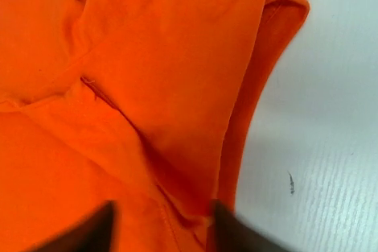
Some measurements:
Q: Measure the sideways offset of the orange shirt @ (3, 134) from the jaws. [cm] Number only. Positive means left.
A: +13.8
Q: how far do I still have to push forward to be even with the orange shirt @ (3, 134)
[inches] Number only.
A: 4.3
